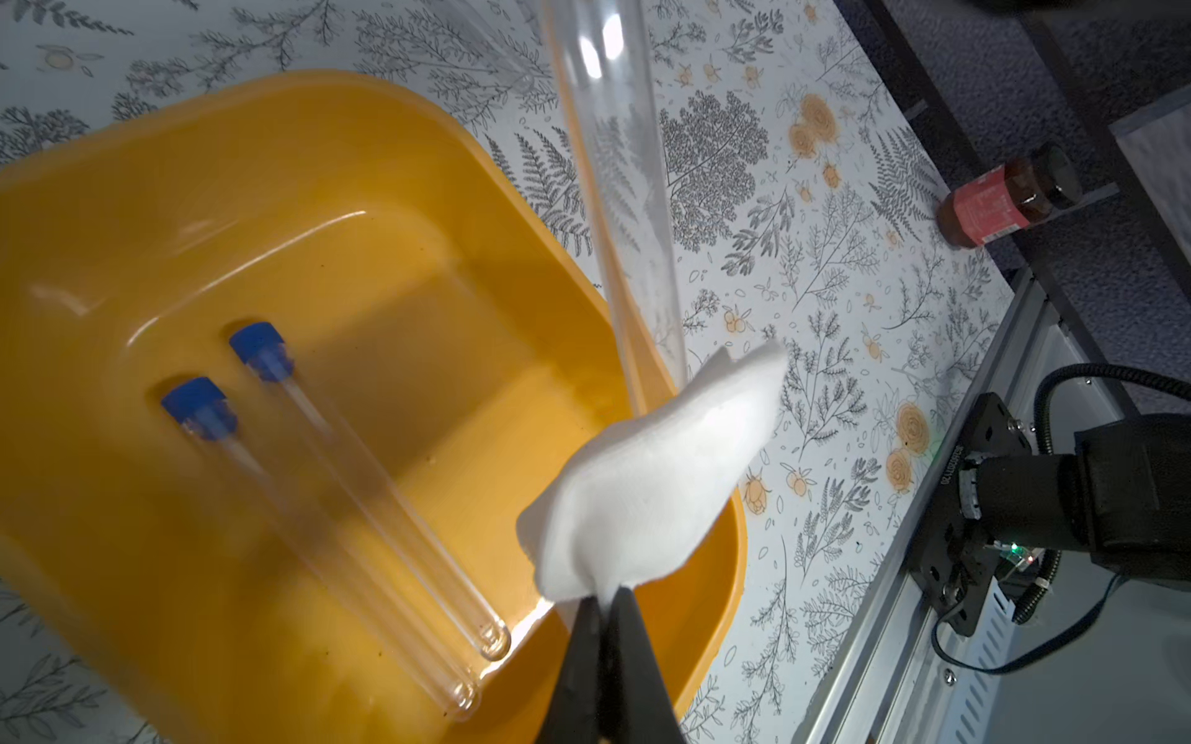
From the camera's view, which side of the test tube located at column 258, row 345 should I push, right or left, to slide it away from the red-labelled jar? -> Right
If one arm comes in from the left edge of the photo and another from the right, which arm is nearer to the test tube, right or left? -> Left
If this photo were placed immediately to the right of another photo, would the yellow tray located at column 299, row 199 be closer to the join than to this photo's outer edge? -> Yes
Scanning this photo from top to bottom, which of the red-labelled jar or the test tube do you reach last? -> The test tube
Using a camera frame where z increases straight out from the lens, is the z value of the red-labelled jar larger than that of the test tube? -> Yes
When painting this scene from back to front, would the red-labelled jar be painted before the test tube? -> Yes
